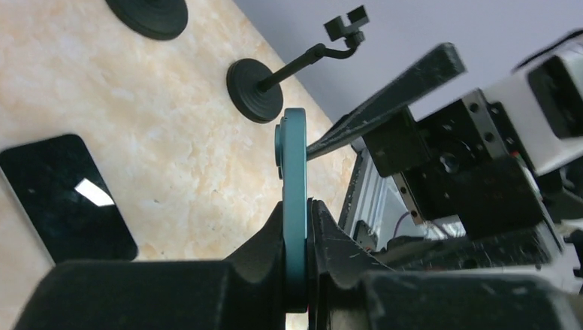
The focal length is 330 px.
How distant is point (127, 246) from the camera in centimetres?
34.6

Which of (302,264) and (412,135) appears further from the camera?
(412,135)

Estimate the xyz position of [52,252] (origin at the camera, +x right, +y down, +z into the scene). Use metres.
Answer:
(-0.218, 0.080, 0.300)

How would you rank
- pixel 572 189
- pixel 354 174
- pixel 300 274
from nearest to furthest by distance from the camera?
pixel 300 274 < pixel 572 189 < pixel 354 174

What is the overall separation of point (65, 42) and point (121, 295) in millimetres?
430

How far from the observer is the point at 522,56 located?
0.55 meters

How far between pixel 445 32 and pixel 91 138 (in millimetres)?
568

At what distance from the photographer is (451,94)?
63.4 centimetres

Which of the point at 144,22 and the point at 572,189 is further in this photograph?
the point at 144,22

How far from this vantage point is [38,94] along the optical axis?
0.33 meters

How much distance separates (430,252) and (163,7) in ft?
1.48

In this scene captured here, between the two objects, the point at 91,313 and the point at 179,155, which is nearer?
the point at 91,313

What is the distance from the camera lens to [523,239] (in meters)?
0.17

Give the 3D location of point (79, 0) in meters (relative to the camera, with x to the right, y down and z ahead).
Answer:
(-0.249, -0.193, 0.385)

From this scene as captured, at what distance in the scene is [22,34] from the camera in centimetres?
33.4

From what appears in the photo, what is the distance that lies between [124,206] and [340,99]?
50.8 centimetres

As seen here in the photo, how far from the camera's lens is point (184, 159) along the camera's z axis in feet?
1.41

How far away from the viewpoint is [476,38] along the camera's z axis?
55.2 centimetres

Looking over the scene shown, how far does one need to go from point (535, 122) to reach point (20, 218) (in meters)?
0.40

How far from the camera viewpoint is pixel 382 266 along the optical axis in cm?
7.8

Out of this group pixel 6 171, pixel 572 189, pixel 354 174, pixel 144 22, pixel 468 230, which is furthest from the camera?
pixel 354 174

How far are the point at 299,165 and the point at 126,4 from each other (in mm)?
421

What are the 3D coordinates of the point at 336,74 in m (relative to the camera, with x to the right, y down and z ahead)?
(0.097, -0.192, 0.689)
